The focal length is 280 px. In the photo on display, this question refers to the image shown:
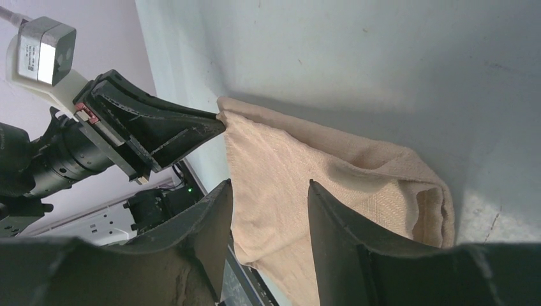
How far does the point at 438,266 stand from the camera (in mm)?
39

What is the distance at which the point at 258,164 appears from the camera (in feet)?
0.890

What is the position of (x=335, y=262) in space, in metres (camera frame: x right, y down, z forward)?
(0.020, 0.035, 0.087)

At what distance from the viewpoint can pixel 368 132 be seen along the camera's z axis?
152 millimetres

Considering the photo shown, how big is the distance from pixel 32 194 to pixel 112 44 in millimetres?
478

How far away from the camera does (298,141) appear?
7.61 inches

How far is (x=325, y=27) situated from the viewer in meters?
0.153

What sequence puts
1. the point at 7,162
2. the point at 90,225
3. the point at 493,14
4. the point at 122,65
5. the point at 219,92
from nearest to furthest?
the point at 493,14, the point at 7,162, the point at 219,92, the point at 90,225, the point at 122,65

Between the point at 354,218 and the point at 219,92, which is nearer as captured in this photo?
the point at 354,218

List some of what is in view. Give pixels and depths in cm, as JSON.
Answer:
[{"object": "napkin", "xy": [286, 166], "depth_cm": 22.0}]

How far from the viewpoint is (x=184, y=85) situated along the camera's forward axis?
0.442 m

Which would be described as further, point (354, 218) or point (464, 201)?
point (464, 201)

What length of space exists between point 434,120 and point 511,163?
0.102 ft

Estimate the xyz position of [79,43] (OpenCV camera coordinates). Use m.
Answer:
(-0.423, -0.241, 0.594)

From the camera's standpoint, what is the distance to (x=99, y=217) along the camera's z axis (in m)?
0.521

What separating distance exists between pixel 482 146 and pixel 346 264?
76 millimetres

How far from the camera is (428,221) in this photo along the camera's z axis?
131mm
